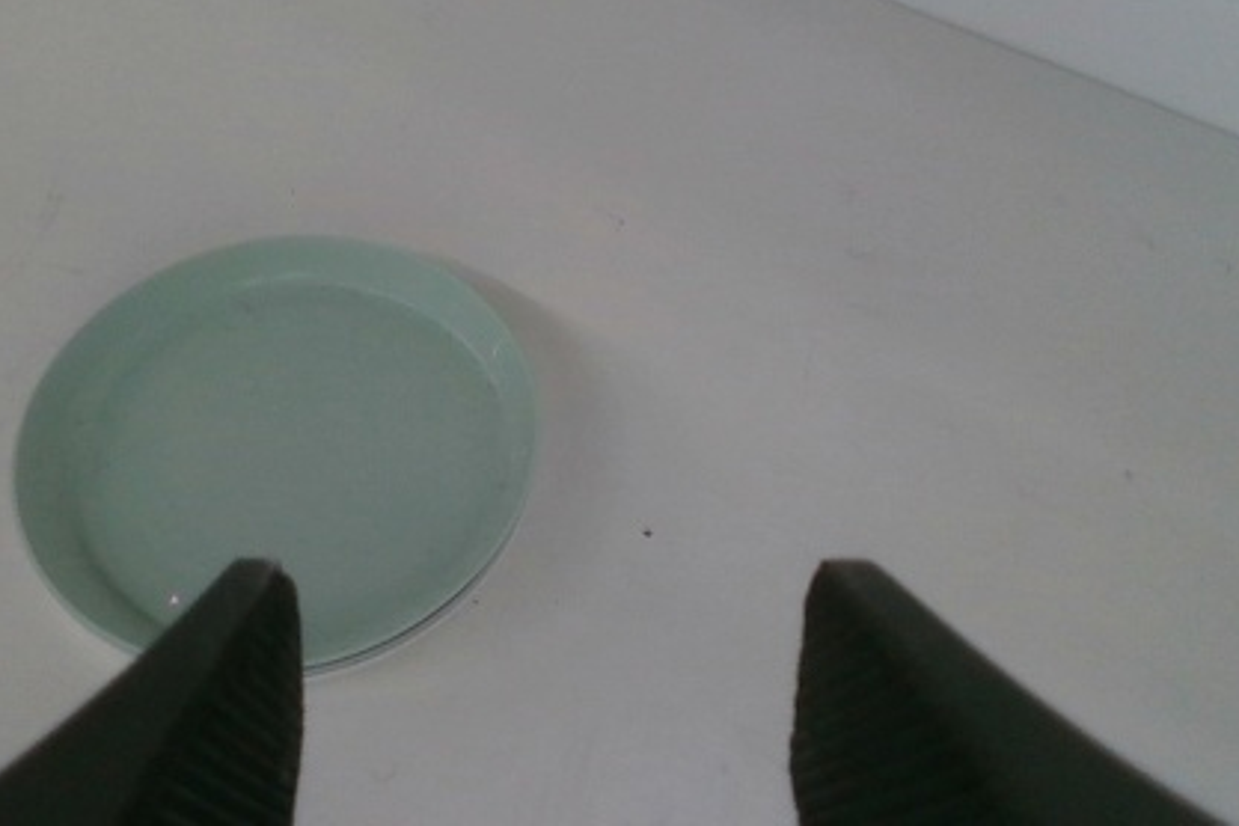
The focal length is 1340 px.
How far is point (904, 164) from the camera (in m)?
0.599
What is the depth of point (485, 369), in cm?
52.3
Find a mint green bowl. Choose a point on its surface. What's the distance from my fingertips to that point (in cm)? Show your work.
Where the fingertips would meet: pixel (563, 648), depth ≈ 11.9 cm
Mint green bowl: pixel (280, 414), depth ≈ 51.3 cm
Ahead = object depth - fingertip depth = 51.3 - 11.9 = 39.4 cm
Right of the fingertips ≈ -8.6 cm
Down from the fingertips ≈ 1.6 cm
Straight-line distance = √(ahead² + right² + down²) = √(39.4² + (-8.6)² + 1.6²) = 40.4 cm
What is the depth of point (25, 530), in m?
0.459
